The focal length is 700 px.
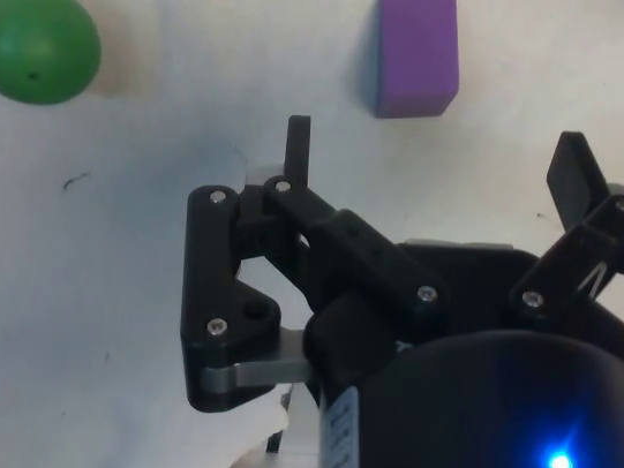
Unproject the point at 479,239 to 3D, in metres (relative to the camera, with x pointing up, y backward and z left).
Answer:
(-0.003, -0.353, -0.085)

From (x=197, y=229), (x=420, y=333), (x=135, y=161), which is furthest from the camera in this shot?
(x=135, y=161)

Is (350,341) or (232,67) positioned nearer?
(350,341)

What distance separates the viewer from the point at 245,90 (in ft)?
0.973

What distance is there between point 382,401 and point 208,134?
21.7 centimetres

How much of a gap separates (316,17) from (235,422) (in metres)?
0.274

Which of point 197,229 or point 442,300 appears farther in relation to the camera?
point 197,229

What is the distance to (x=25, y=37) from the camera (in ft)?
0.795

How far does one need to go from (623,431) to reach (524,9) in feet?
0.691

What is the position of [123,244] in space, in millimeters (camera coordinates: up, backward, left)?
(-5, -352, 93)

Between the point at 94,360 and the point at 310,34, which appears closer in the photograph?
the point at 310,34

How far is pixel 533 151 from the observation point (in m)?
0.319

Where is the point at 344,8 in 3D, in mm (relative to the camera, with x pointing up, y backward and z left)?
(88, -274, -13)

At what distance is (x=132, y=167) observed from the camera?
0.322 m

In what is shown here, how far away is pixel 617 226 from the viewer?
16.0cm

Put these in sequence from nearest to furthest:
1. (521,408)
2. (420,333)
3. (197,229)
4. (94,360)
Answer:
(521,408) < (420,333) < (197,229) < (94,360)

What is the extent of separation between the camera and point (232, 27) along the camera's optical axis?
0.279 meters

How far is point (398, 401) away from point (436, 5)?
19.2 cm

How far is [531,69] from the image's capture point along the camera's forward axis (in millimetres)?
293

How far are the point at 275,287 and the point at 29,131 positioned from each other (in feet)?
0.461

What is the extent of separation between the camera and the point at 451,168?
12.79 inches

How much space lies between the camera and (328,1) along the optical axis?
0.893 feet

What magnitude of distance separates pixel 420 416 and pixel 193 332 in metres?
0.052
